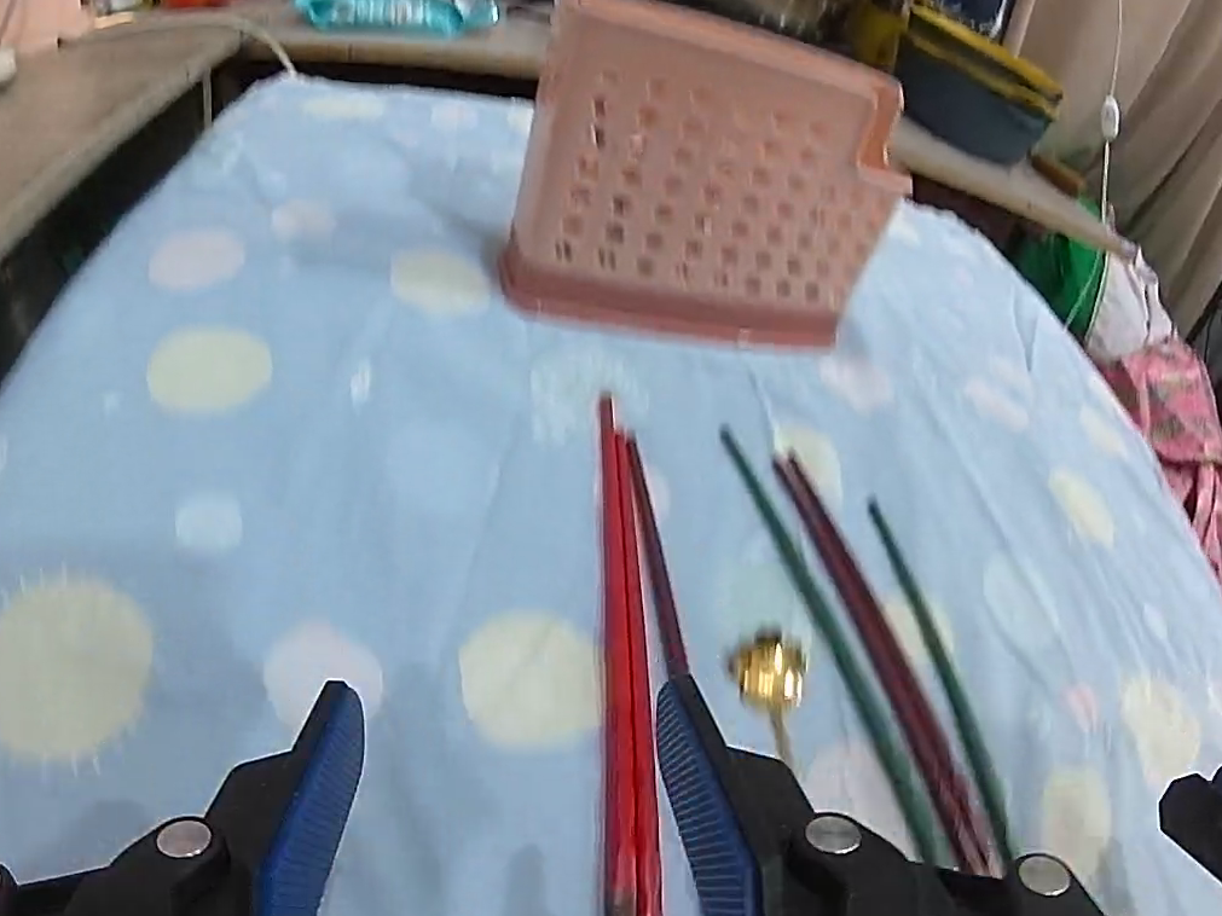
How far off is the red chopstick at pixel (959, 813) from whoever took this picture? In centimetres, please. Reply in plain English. In this image, the depth of the red chopstick at pixel (959, 813) is roughly 20.1 cm.
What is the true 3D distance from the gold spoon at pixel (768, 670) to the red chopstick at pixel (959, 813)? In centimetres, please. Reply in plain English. The gold spoon at pixel (768, 670) and the red chopstick at pixel (959, 813) sit about 8.9 cm from each other.
